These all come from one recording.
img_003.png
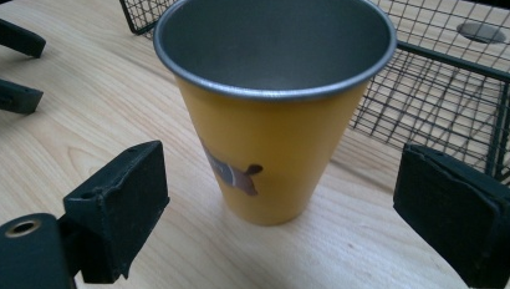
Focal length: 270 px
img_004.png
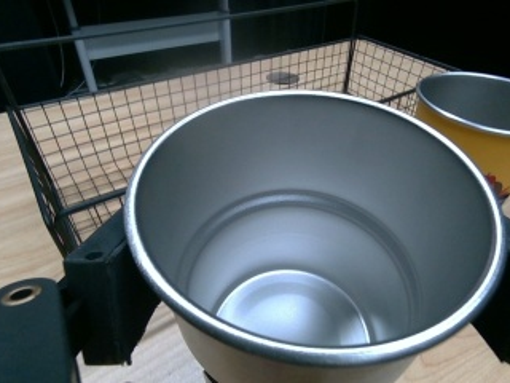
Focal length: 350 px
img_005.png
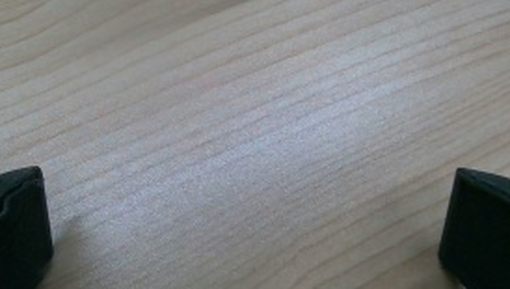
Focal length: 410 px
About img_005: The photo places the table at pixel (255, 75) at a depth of 12.2 centimetres.
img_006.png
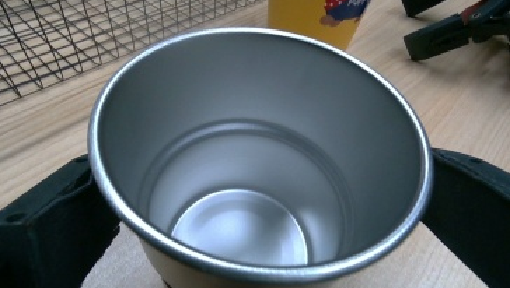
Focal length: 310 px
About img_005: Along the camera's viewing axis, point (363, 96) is 12.3 centimetres out.
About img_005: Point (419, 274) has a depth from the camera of 10.0 centimetres.
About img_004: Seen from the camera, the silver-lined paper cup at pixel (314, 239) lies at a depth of 11.7 centimetres.
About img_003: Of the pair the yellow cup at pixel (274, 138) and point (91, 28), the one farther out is point (91, 28).
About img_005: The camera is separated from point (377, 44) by 13.3 centimetres.
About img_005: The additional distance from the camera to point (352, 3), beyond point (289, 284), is 4.6 centimetres.
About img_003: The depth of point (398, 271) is 14.9 centimetres.
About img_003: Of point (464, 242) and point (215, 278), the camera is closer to point (464, 242).
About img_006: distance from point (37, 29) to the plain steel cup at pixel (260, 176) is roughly 21.9 centimetres
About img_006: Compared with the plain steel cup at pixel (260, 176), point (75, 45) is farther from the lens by 7.8 centimetres.
